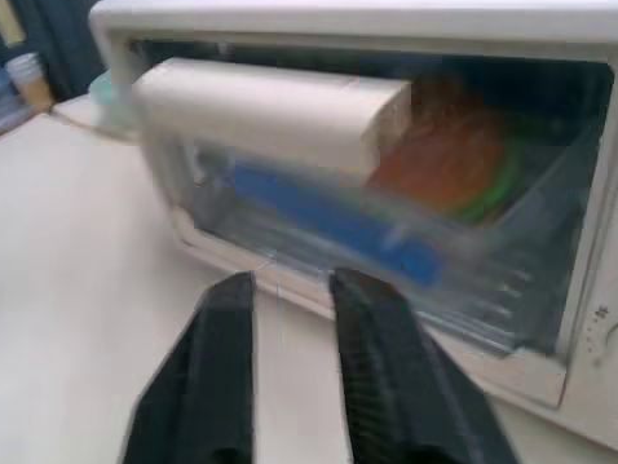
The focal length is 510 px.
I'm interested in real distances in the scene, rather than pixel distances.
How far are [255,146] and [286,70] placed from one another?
0.118ft

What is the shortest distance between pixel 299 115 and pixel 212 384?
5.51 inches

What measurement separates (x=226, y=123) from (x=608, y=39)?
0.13 metres

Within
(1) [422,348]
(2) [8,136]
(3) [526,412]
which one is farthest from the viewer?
(2) [8,136]

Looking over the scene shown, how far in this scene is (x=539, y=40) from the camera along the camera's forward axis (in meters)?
0.15

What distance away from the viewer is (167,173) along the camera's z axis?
0.33m

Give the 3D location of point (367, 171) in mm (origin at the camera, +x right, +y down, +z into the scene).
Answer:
(20, -21, 181)

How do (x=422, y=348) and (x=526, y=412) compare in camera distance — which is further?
(x=526, y=412)

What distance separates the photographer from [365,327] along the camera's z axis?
0.07 metres

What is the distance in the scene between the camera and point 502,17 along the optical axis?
153mm

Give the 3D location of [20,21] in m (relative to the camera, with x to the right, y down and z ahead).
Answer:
(-0.527, -0.386, 0.904)

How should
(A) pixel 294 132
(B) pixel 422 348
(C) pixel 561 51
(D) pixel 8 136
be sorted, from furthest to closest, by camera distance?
(D) pixel 8 136 > (A) pixel 294 132 > (C) pixel 561 51 > (B) pixel 422 348

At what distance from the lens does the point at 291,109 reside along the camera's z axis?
0.19 metres

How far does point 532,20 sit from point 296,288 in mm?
191

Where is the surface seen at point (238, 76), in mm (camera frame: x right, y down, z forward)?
(-30, -66, 218)

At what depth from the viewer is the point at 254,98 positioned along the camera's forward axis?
202 millimetres

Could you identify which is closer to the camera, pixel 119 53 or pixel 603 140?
pixel 603 140

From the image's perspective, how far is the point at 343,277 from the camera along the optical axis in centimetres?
9.0

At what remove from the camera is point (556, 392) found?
215 millimetres

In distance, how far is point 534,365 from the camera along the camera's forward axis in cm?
22.0

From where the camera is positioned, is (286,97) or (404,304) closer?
(404,304)

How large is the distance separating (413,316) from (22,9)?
1.05 meters

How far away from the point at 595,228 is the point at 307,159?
9.9cm
